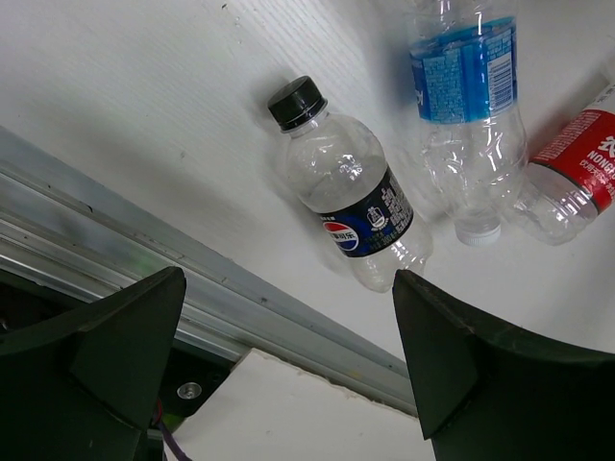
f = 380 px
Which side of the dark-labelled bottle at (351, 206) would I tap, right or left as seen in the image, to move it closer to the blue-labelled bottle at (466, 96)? left
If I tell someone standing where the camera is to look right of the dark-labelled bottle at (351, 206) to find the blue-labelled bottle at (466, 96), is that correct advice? yes
